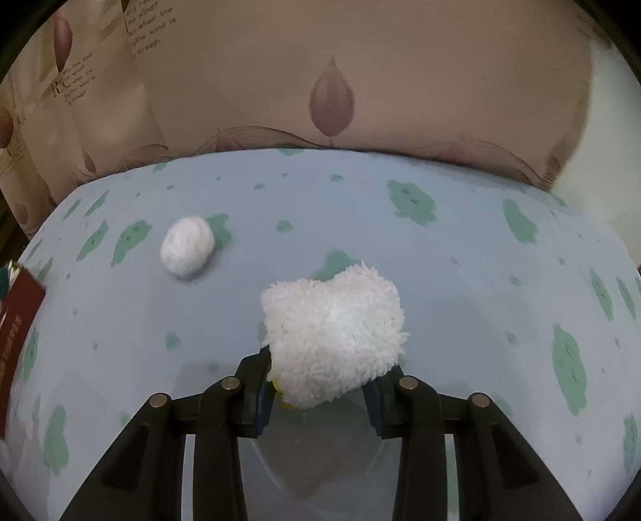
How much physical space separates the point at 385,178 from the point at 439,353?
0.584ft

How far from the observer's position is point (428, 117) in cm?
21.1

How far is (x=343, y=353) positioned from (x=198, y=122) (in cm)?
33.2

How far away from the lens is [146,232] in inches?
8.04

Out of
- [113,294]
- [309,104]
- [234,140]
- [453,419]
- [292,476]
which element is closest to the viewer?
[453,419]

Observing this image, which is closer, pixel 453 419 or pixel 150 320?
pixel 453 419

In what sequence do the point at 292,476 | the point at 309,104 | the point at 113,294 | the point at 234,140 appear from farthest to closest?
1. the point at 234,140
2. the point at 309,104
3. the point at 113,294
4. the point at 292,476

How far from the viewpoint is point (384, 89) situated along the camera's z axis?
0.672 feet

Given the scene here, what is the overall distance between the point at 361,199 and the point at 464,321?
13.2 centimetres

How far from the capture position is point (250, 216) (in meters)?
0.20

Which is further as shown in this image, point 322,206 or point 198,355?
point 322,206

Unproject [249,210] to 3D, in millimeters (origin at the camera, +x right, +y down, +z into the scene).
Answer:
(-63, -44, 211)

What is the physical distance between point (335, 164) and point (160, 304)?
0.21 metres

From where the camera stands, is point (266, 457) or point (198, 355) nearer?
point (266, 457)

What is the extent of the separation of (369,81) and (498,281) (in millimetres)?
221

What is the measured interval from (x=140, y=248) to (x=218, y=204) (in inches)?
3.49

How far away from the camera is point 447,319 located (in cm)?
13.2

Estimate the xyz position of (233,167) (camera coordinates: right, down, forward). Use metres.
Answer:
(-0.104, -0.111, 0.269)

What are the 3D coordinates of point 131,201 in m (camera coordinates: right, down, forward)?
(-0.252, -0.083, 0.254)

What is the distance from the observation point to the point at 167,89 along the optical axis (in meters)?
0.22

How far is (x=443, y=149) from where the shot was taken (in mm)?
233

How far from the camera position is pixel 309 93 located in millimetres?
228

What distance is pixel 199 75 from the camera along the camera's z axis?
0.675 feet
